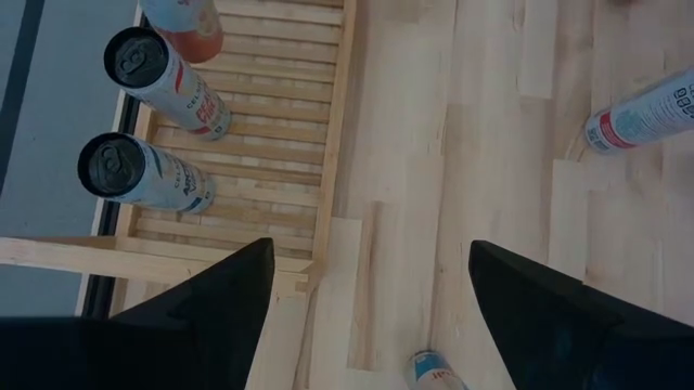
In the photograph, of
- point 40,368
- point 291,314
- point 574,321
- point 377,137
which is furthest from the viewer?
point 377,137

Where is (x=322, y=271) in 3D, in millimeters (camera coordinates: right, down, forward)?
(-32, 87, 419)

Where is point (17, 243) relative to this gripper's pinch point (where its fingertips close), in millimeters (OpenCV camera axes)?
(-262, 15, 154)

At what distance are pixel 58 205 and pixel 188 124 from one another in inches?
47.76

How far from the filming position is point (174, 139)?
0.443 meters

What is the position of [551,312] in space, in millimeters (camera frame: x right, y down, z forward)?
(42, 24, 73)

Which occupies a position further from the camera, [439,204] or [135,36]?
[439,204]

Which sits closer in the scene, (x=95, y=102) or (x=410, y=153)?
(x=410, y=153)

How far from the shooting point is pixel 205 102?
0.373 metres

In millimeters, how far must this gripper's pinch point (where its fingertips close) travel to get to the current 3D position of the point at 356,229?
323

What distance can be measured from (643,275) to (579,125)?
201mm

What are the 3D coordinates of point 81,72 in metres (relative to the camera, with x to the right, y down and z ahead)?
(-1.005, -0.475, 1.304)

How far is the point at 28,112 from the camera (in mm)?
1286

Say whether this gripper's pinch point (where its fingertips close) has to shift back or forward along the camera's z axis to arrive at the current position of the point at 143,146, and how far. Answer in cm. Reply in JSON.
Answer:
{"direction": "forward", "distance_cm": 17.9}

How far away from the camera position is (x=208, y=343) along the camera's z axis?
6.4 cm

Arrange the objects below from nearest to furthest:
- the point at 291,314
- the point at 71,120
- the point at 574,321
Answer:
1. the point at 574,321
2. the point at 291,314
3. the point at 71,120

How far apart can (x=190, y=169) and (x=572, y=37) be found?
1.669 feet

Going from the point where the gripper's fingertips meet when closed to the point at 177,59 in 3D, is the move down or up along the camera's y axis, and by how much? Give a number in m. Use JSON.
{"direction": "up", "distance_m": 0.142}

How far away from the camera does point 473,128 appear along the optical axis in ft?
1.469

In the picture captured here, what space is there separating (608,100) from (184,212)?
560 millimetres

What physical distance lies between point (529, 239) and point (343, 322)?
0.818 ft

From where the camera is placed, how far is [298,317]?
16.48 inches

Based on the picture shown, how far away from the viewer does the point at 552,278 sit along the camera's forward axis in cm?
7.9

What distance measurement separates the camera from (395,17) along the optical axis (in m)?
0.467

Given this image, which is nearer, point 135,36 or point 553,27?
point 135,36

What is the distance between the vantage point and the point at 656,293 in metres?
0.423
